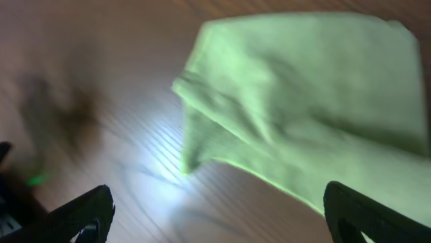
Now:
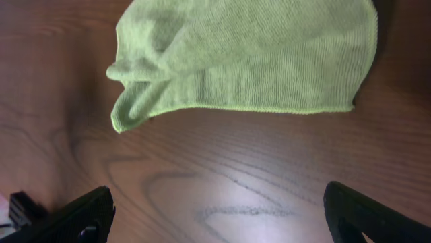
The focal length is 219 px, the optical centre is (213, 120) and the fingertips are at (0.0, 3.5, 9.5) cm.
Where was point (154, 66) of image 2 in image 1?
[257, 130]
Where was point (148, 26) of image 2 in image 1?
[262, 74]
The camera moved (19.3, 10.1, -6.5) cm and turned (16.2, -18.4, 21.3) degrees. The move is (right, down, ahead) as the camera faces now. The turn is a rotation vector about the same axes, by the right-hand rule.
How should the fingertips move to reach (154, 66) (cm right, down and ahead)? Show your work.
Match in image 1: (257, 130)
Lens distortion: small
Corrected for the turn = (257, 130) rotated by (-16.2, 18.4, -21.3) degrees = (355, 164)
Disparity in x = 355 − 154 = 201 px
Pixels from centre = 355 − 213 = 142 px
Depth = (focal length × move right − pixels from centre × move ahead) ÷ disparity = (219 × 19.3 − 142 × (-6.5)) ÷ 201 = (4226.7 − (-923)) ÷ 201 = 5149.7 ÷ 201 = 25.6 cm
Right of the camera = (x − centre x) × depth ÷ focal length = (154 − 213) × 25.6 ÷ 219 = -6.9 cm
Down from the camera = (y − centre y) × depth ÷ focal length = (66 − 120) × 25.6 ÷ 219 = -6.3 cm
From the fingertips = (right, down, depth) − fingertips = (-6.9, -6.3, 25.6) − (0.0, 3.5, 9.5) = (-6.9, -9.8, 16.1) cm
Would closing now pinch that exact spot? no
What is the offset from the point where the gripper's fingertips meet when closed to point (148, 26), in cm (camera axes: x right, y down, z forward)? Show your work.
Match in image 1: (262, 74)
Lens distortion: small
Corrected for the turn = (262, 74) rotated by (-16.2, 18.4, -21.3) degrees = (329, 104)
Disparity in x = 329 − 148 = 181 px
Pixels from centre = 329 − 213 = 116 px
Depth = (focal length × move right − pixels from centre × move ahead) ÷ disparity = (219 × 19.3 − 116 × (-6.5)) ÷ 181 = (4226.7 − (-754)) ÷ 181 = 4980.7 ÷ 181 = 27.5 cm
Right of the camera = (x − centre x) × depth ÷ focal length = (148 − 213) × 27.5 ÷ 219 = -8.2 cm
Down from the camera = (y − centre y) × depth ÷ focal length = (26 − 120) × 27.5 ÷ 219 = -11.8 cm
From the fingertips = (right, down, depth) − fingertips = (-8.2, -11.8, 27.5) − (0.0, 3.5, 9.5) = (-8.2, -15.3, 18.0) cm
Would closing now pinch that exact spot? no
